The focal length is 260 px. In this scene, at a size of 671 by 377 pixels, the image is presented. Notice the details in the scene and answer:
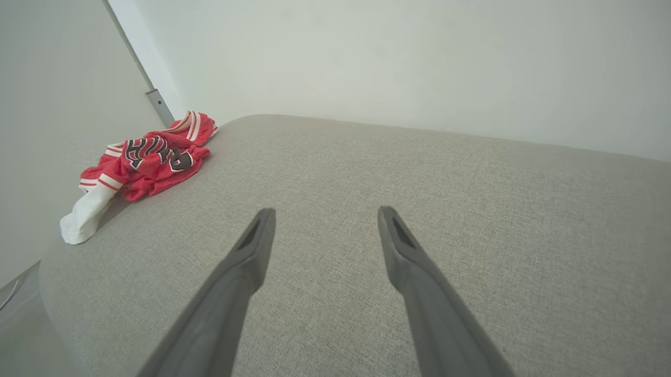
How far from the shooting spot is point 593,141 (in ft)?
1.371

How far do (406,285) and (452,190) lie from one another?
214 mm

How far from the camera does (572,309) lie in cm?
16.2

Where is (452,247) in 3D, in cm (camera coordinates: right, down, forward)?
(9.7, 3.3, 21.3)

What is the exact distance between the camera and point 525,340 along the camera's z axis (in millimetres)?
156

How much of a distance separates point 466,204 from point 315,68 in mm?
526

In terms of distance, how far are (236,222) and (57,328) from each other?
8.52 inches

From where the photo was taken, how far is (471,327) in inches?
2.42

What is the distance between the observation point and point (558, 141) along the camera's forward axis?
44.6 cm

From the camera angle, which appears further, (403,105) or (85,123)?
(85,123)

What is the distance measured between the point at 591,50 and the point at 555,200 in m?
0.305

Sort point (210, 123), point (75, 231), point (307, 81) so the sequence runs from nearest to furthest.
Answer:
point (75, 231) → point (210, 123) → point (307, 81)

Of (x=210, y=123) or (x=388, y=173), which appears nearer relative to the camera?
(x=388, y=173)

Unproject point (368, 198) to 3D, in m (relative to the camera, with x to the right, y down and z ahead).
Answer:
(0.035, -0.010, 0.276)

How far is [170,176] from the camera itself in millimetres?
383

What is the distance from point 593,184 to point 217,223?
0.400 m

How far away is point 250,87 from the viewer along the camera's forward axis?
0.771 meters

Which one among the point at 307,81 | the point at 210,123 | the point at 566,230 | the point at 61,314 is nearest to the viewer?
the point at 566,230

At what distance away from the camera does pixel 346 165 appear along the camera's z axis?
333mm

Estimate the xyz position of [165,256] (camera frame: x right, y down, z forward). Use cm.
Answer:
(-19.3, 5.5, 28.6)

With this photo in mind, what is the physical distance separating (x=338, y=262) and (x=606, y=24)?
491 millimetres

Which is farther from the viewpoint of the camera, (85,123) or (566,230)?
(85,123)

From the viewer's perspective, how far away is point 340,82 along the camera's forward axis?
605 mm
